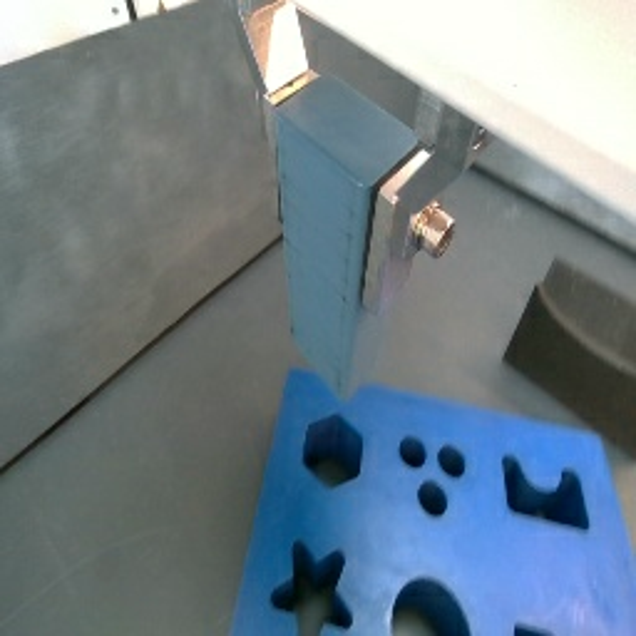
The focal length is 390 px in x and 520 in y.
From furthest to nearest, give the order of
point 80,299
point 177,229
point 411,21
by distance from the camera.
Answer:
point 177,229 > point 80,299 > point 411,21

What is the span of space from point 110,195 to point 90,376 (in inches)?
4.91

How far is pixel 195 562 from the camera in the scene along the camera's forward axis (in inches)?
10.80

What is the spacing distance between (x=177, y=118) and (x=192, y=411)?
0.729 ft

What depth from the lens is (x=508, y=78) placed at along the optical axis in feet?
0.23

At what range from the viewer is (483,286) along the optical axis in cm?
43.0

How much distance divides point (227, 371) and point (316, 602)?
0.17 m

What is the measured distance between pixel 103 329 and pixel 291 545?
23.0 cm

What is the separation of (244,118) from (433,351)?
0.28m

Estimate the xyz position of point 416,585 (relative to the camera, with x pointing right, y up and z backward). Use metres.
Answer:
(0.063, -0.119, -0.231)

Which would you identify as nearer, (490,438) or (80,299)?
(490,438)

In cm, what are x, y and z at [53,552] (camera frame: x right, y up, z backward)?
(-18.4, -12.5, -27.5)

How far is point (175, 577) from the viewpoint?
0.882ft

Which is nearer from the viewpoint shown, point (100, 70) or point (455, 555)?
point (455, 555)

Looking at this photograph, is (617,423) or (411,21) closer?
(411,21)

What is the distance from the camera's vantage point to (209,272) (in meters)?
0.41

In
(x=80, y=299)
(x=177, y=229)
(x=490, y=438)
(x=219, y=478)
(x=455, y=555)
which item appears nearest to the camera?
(x=455, y=555)

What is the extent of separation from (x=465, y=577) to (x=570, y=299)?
0.28m

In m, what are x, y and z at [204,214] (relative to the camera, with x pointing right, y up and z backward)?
(-0.110, 0.083, -0.406)

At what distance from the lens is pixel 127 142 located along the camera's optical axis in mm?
364

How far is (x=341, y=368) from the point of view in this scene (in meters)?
0.17

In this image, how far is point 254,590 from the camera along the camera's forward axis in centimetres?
22.0

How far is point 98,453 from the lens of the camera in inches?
12.44
